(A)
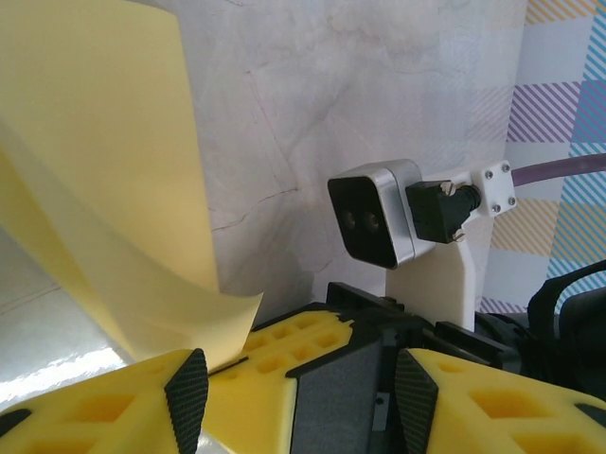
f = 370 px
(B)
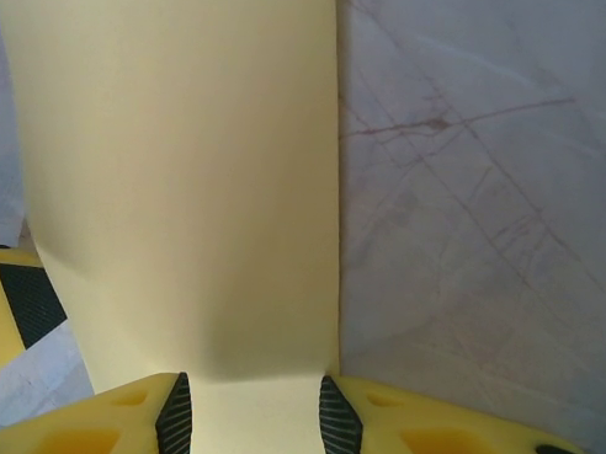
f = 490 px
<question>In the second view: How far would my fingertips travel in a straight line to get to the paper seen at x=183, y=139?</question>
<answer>Roughly 5.1 cm.</answer>
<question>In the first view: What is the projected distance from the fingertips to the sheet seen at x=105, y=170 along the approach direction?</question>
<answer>The sheet seen at x=105, y=170: 3.8 cm.</answer>
